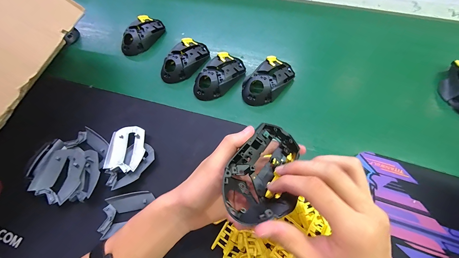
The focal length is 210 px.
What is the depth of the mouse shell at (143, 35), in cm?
48.9
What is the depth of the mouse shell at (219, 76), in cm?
40.8
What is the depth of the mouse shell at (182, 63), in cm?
43.6
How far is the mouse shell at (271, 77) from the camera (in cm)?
39.9
